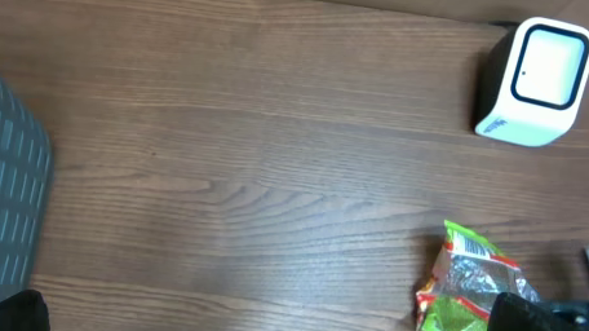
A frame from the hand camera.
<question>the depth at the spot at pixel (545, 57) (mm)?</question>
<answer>477 mm</answer>
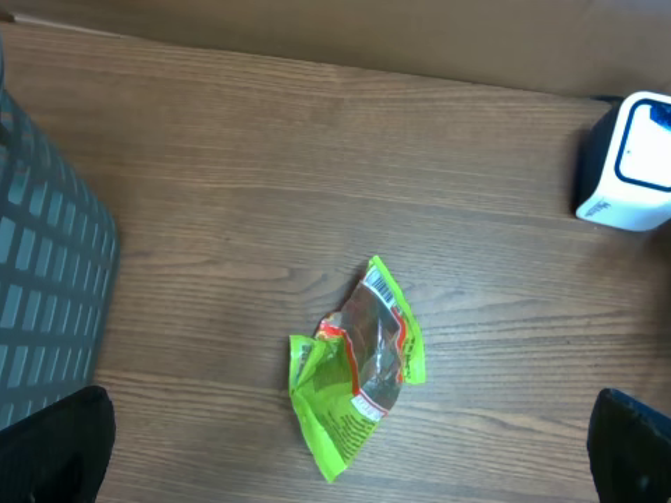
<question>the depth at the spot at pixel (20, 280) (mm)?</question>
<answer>300 mm</answer>
